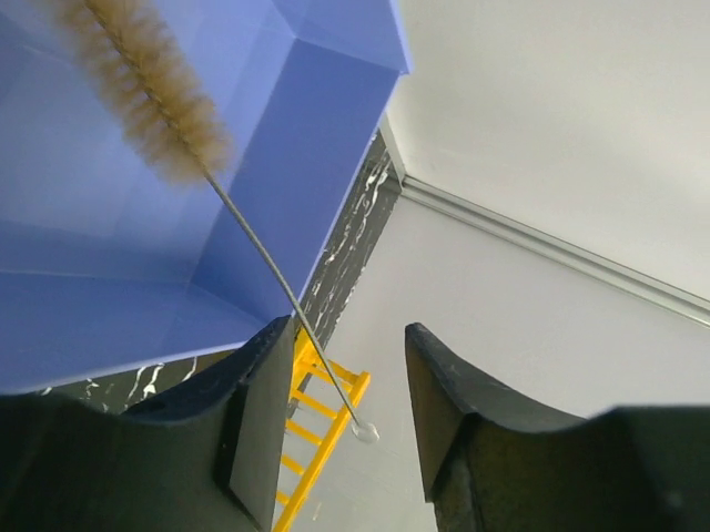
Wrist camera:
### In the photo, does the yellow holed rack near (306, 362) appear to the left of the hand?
yes

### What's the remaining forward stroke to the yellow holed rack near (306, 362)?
168 millimeters

